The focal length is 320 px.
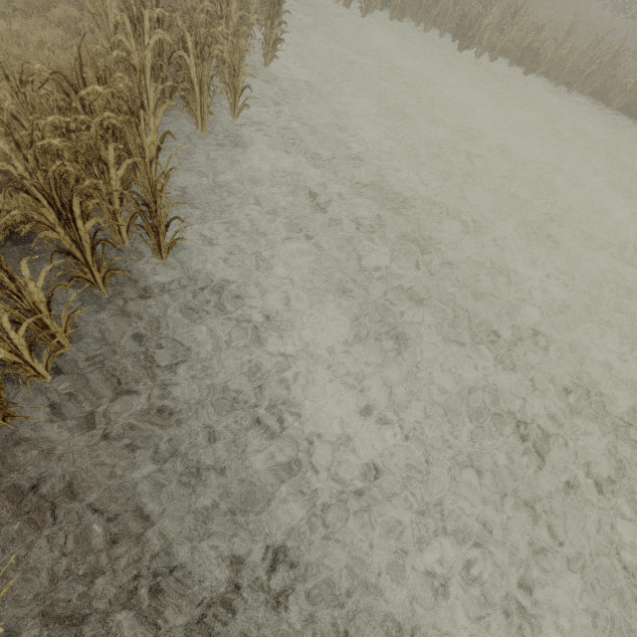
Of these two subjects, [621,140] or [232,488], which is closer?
[232,488]

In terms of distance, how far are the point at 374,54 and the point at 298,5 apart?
145 inches

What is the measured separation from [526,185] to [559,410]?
22.7 feet

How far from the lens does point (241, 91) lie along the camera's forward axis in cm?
632

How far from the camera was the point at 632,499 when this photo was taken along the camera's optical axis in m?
4.39

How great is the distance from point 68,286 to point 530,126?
48.3 feet

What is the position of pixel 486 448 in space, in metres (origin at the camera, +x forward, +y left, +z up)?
(4.24, -2.23, -1.73)

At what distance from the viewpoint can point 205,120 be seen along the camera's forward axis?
5.93 metres

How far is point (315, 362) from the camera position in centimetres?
426

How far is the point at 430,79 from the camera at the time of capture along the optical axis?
11.6 meters

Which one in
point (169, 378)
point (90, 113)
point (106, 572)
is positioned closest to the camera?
point (106, 572)

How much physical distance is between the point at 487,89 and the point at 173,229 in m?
13.9

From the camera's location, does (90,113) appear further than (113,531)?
Yes

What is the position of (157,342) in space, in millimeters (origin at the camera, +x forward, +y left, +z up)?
(3855, 1946, -295)

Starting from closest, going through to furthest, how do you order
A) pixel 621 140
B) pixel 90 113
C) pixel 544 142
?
pixel 90 113 → pixel 544 142 → pixel 621 140

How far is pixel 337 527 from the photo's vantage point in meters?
3.32

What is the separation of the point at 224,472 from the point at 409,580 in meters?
2.17

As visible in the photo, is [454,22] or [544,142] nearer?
[544,142]

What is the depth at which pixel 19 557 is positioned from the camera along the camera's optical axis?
262 cm

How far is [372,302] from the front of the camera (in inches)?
201

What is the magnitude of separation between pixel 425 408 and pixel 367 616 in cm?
229

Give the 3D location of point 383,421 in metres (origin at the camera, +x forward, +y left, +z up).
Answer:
(4.07, -0.83, -1.32)

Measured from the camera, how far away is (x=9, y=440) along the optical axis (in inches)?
118
